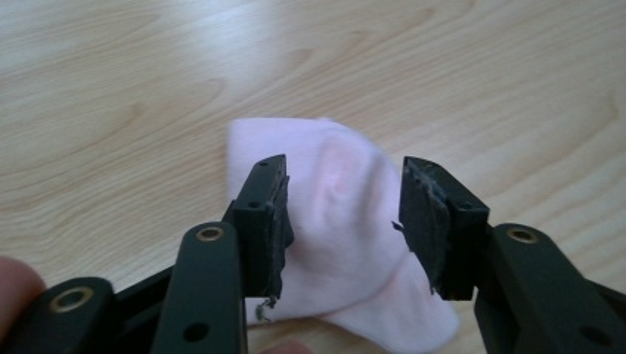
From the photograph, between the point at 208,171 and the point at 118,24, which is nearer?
the point at 208,171

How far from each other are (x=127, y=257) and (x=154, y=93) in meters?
0.082

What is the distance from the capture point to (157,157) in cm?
14.5

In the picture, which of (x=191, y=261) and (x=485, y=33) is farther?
(x=485, y=33)

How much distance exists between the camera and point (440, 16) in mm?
194

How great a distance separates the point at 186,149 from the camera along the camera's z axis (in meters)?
0.147

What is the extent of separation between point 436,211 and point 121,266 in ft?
0.382

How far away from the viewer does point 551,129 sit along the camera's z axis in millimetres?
160

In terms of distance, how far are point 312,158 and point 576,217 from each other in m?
0.119

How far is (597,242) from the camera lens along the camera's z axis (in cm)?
13.5

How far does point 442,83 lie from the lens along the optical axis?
0.560ft

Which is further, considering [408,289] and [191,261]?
[408,289]

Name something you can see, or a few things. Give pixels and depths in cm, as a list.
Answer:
- smaller pink sock [347, 221]: 12.7 cm

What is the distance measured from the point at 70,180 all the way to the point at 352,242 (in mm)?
124

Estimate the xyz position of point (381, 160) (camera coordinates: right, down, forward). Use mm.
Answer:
(29, -7, 137)

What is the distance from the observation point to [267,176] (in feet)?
0.296

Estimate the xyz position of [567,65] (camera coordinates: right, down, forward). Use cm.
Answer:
(14.5, -6.3, 18.0)

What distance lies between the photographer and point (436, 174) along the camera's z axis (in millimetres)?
87
